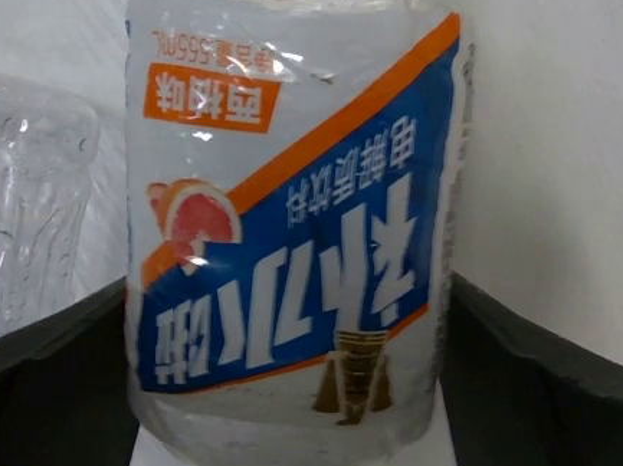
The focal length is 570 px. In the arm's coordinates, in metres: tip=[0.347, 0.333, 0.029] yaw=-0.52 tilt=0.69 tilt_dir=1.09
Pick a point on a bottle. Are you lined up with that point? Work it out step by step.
Bottle: at (297, 97)
Going straight down, the gripper lands at: (295, 279)
Gap right in the picture ≈ 0.005 m
Gap up in the picture ≈ 0.046 m
Picture right, in the arm's axes = (cos(yaw), sin(yaw)) = (cos(-0.52), sin(-0.52)) = (0.868, -0.497)
Picture up, in the arm's axes = (-sin(yaw), cos(yaw)) = (0.497, 0.868)
Move = gap right × picture right + gap up × picture up = 0.005 × (0.868, -0.497) + 0.046 × (0.497, 0.868) = (0.027, 0.037) m
Goal = tip + move = (0.347, 0.333) + (0.027, 0.037) = (0.374, 0.370) m
Distance to move = √(0.027² + 0.037²) = 0.046 m
Lined up (within 0.02 m)? 0.046 ≥ 0.02, so no
